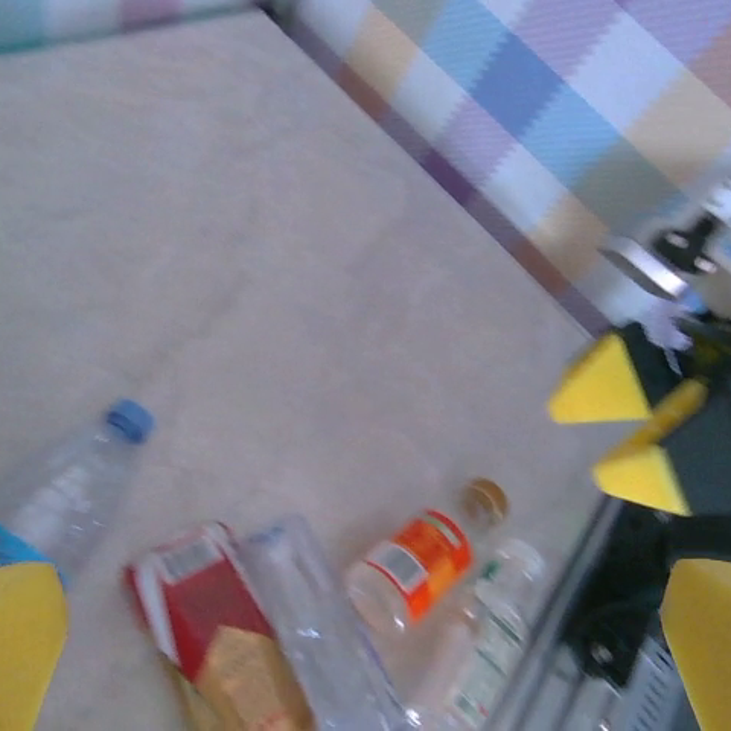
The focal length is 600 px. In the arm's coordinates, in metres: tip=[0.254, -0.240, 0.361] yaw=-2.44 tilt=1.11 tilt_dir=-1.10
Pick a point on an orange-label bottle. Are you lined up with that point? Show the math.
Orange-label bottle: pixel (425, 559)
Where the gripper would land, going straight down: (122, 727)
Gap right in the picture ~ 0.176 m
Gap up in the picture ~ 0.103 m
Picture right, in the arm's axes = (cos(yaw), sin(yaw)) = (cos(-2.44), sin(-2.44)) = (-0.764, -0.645)
Picture up, in the arm's axes = (-sin(yaw), cos(yaw)) = (0.645, -0.764)
Move = gap right * picture right + gap up * picture up = 0.176 * (-0.764, -0.645) + 0.103 * (0.645, -0.764) = (-0.068, -0.192) m
Target = tip + move = (0.254, -0.240) + (-0.068, -0.192) = (0.186, -0.432) m
Distance to move = sqrt((-0.068)**2 + (-0.192)**2) = 0.204 m
Lined up (within 0.02 m)? 0.204 >= 0.02, so no
